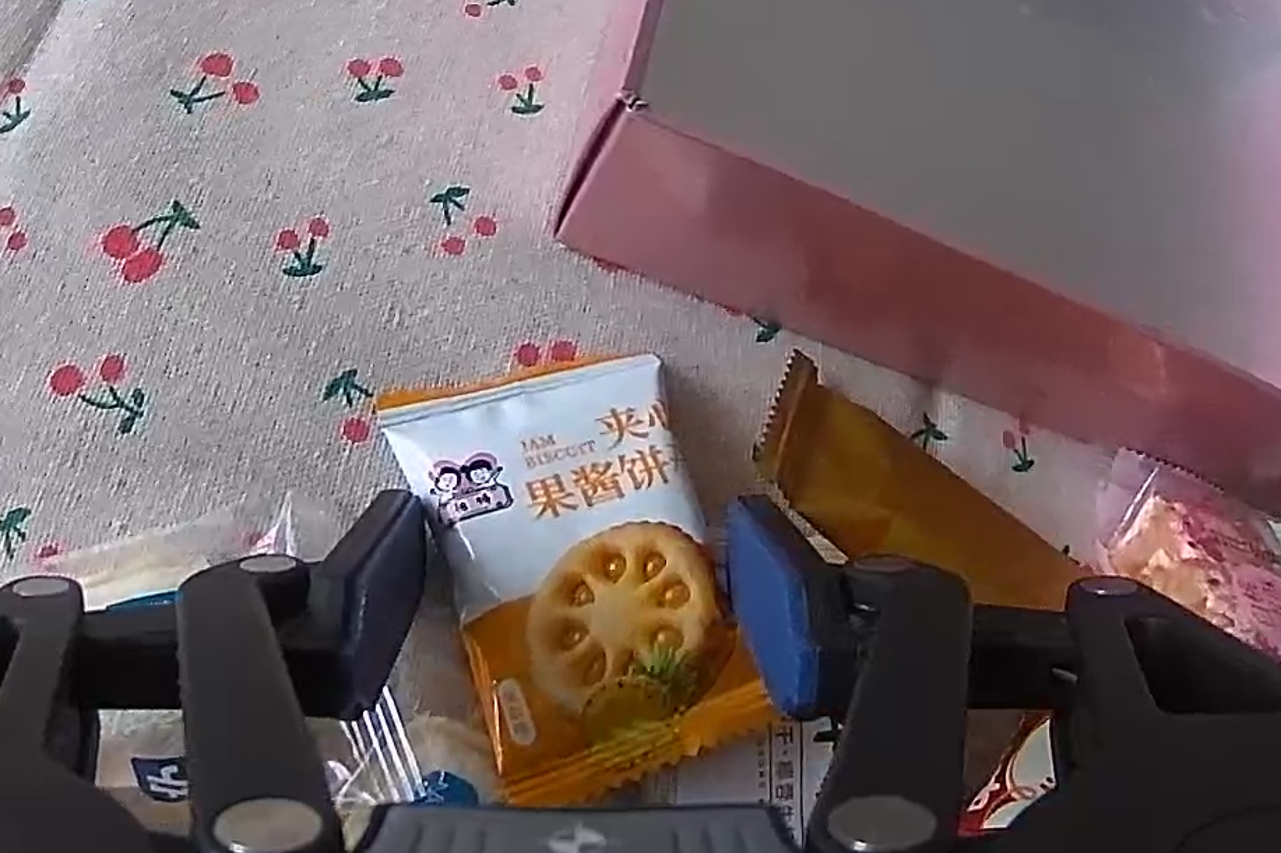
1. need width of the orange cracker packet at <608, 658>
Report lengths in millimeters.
39 millimeters
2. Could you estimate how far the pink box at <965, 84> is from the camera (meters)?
0.245 meters
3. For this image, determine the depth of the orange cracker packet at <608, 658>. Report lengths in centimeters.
14.0 centimeters
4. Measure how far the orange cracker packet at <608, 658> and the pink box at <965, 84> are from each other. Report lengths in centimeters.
17.5 centimeters
